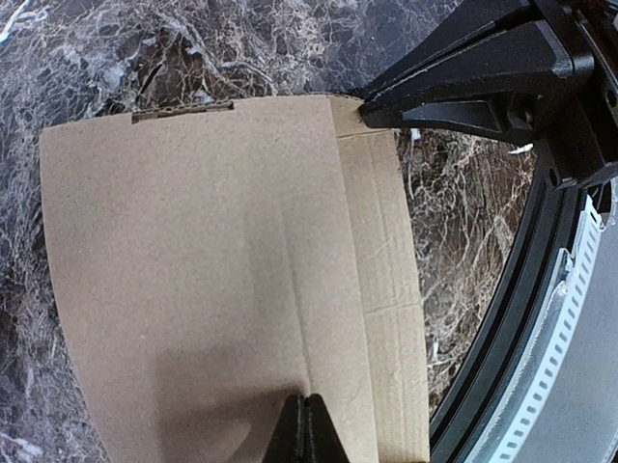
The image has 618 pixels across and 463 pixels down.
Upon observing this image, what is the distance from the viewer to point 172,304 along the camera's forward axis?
84 mm

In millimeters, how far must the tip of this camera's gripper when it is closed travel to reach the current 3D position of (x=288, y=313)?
31

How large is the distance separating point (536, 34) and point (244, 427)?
0.499 feet

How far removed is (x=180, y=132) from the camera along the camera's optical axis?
3.34 inches

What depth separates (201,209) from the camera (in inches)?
3.40

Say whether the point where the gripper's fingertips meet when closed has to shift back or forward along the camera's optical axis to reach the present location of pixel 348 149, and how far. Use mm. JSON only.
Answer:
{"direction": "forward", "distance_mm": 50}

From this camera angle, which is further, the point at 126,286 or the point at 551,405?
the point at 551,405

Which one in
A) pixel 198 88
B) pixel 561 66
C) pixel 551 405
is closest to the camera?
pixel 561 66

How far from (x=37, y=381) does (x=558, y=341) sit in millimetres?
350

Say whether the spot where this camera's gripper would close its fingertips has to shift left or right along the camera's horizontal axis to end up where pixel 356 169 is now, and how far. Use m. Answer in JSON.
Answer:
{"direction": "right", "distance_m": 0.023}

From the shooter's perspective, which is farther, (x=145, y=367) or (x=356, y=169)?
(x=356, y=169)

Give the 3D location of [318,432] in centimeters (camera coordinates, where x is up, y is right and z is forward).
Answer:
(-4.8, 0.4, 6.9)

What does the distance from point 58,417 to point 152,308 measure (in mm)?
108

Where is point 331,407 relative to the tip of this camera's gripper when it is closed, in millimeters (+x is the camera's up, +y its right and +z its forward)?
(-2, 8, 4)

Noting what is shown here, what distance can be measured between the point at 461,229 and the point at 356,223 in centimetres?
7.4

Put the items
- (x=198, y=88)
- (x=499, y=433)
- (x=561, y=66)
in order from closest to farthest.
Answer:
(x=561, y=66), (x=198, y=88), (x=499, y=433)

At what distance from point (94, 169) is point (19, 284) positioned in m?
0.088

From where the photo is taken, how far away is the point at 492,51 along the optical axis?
8.3cm

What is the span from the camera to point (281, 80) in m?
0.149

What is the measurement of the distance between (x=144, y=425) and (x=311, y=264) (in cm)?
7.1

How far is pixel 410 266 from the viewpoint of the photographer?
0.153m

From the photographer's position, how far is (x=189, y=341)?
8.5 cm

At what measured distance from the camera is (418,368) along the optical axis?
0.149 meters

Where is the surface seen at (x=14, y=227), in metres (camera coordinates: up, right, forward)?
(0.003, -0.131, 0.112)

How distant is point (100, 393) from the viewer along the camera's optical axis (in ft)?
0.250

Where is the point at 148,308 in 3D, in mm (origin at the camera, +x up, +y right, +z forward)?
(-20, -41, 82)
